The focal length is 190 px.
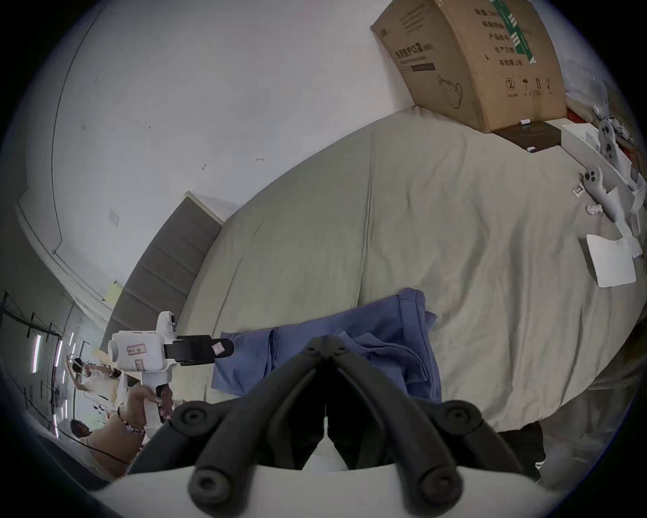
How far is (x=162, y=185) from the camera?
3.453ft

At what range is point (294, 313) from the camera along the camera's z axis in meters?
0.362

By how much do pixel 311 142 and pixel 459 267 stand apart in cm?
100.5

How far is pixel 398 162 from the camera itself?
46.7 cm

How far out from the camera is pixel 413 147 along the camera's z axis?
474mm

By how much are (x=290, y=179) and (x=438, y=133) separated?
69.4 cm

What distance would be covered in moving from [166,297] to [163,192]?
35.26 inches

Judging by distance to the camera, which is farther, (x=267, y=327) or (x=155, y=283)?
(x=155, y=283)

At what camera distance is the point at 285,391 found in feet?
0.197

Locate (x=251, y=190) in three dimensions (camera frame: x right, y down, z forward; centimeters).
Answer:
(-47.8, -46.1, 116.5)

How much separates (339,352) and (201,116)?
1.309 metres

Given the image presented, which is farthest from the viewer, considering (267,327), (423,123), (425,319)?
(423,123)

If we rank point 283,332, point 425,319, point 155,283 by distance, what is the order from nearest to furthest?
point 425,319 → point 283,332 → point 155,283

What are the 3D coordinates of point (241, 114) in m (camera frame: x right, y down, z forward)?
(-0.450, -0.794, 0.788)

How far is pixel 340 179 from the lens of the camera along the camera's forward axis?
1.925ft

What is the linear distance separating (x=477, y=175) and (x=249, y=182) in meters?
1.200

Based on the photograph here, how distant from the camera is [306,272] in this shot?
415mm

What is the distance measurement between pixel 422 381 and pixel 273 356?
0.256 metres

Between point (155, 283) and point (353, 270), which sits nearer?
point (353, 270)

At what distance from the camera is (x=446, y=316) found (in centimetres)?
20.8

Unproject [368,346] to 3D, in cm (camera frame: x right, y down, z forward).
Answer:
(5.5, 10.5, 21.1)

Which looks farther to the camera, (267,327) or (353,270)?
(267,327)

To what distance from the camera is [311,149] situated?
38.27 inches
